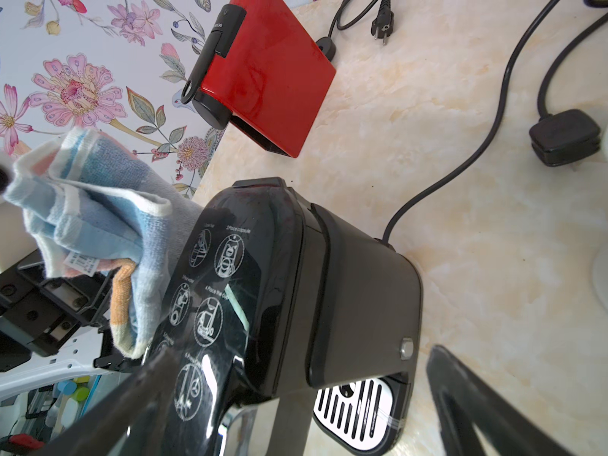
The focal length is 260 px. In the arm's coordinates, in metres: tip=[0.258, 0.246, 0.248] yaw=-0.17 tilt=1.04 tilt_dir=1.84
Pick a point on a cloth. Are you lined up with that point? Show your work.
Cloth: pixel (103, 209)
Going straight down, the gripper lands at: (435, 353)
Error right in the image ≈ -0.109 m
Error up in the image ≈ 0.071 m
Image right, in the arm's axes = (cos(yaw), sin(yaw)) = (cos(-0.17), sin(-0.17)) = (0.986, -0.169)
Image up, in the arm's axes = (-sin(yaw), cos(yaw)) = (0.169, 0.986)
Move = error right · image right + error up · image up = -0.109 · (0.986, -0.169) + 0.071 · (0.169, 0.986) = (-0.095, 0.088) m
Goal = tip + move = (0.258, 0.246) + (-0.095, 0.088) = (0.163, 0.334) m
Distance to move = √((-0.095)² + 0.088²) = 0.129 m
Lined up (within 0.02 m)? 0.129 ≥ 0.02, so no
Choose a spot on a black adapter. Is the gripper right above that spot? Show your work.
Black adapter: pixel (564, 136)
Going straight down, the gripper lands at: (435, 353)
Error right in the image ≈ 0.145 m
Error up in the image ≈ 0.164 m
Image right, in the arm's axes = (cos(yaw), sin(yaw)) = (cos(-0.17), sin(-0.17)) = (0.986, -0.169)
Image up, in the arm's axes = (-sin(yaw), cos(yaw)) = (0.169, 0.986)
Move = error right · image right + error up · image up = 0.145 · (0.986, -0.169) + 0.164 · (0.169, 0.986) = (0.171, 0.137) m
Goal = tip + move = (0.258, 0.246) + (0.171, 0.137) = (0.429, 0.383) m
Distance to move = √(0.171² + 0.137²) = 0.219 m
Lined up (within 0.02 m)? 0.219 ≥ 0.02, so no
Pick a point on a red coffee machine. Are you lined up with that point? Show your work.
Red coffee machine: pixel (263, 73)
Going straight down, the gripper lands at: (435, 353)
Error right in the image ≈ -0.155 m
Error up in the image ≈ 0.371 m
Image right, in the arm's axes = (cos(yaw), sin(yaw)) = (cos(-0.17), sin(-0.17)) = (0.986, -0.169)
Image up, in the arm's axes = (-sin(yaw), cos(yaw)) = (0.169, 0.986)
Move = error right · image right + error up · image up = -0.155 · (0.986, -0.169) + 0.371 · (0.169, 0.986) = (-0.090, 0.392) m
Goal = tip + move = (0.258, 0.246) + (-0.090, 0.392) = (0.168, 0.638) m
Distance to move = √((-0.090)² + 0.392²) = 0.402 m
Lined up (within 0.02 m)? 0.402 ≥ 0.02, so no
